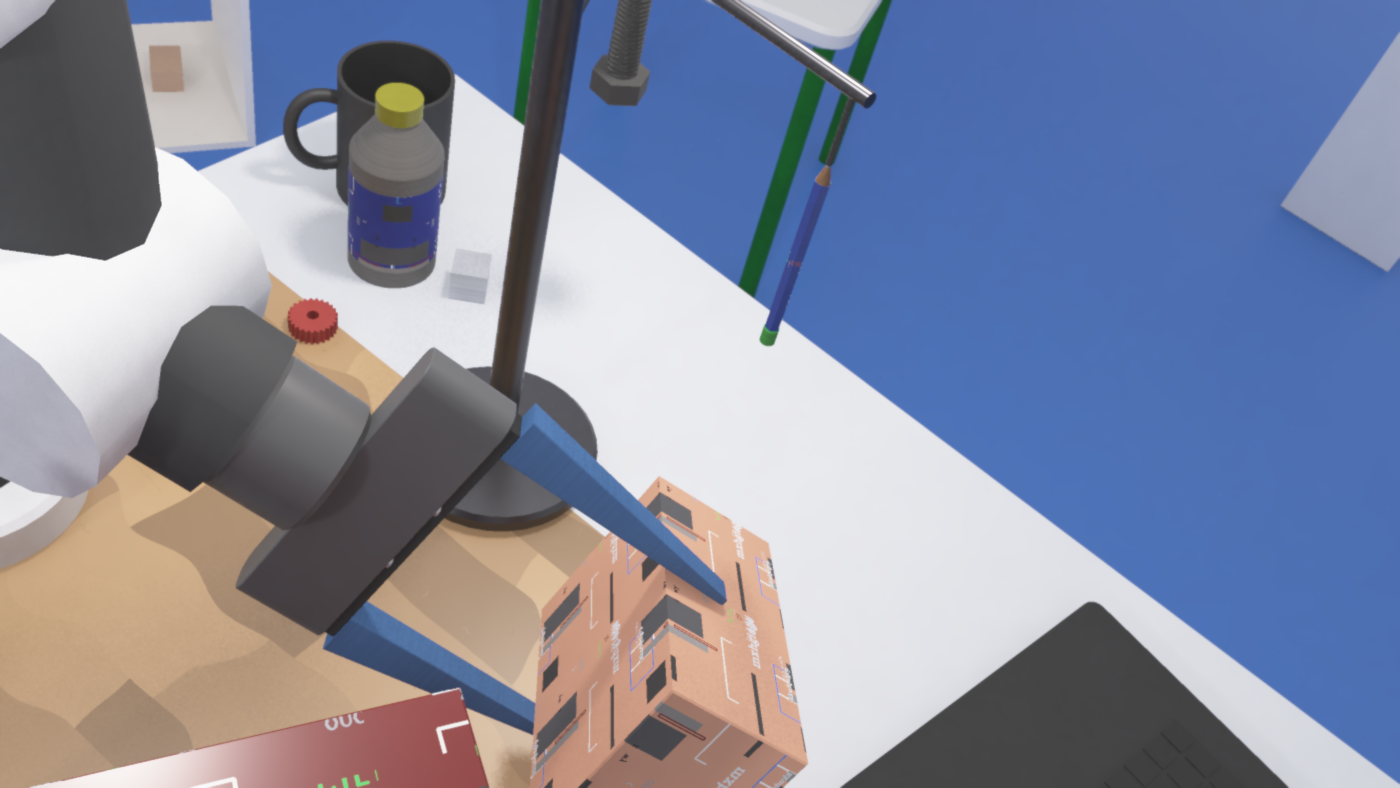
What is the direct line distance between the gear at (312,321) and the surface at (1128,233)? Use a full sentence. As the crow flies, the gear at (312,321) to the surface at (1128,233) is 168cm.
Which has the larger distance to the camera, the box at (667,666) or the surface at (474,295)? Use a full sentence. Between the box at (667,666) and the surface at (474,295), the one lying at greater depth is the surface at (474,295).
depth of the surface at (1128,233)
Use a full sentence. From the viewpoint of this photo, the surface at (1128,233) is 224cm away.
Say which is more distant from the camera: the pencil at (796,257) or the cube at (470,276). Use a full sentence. For the pencil at (796,257) versus the cube at (470,276), the deeper object is the cube.
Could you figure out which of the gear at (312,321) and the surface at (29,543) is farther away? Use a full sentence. Between the gear at (312,321) and the surface at (29,543), the one lying at greater depth is the gear at (312,321).
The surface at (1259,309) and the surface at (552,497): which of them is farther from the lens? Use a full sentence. Of the surface at (1259,309) and the surface at (552,497), the one with the larger depth is the surface at (1259,309).
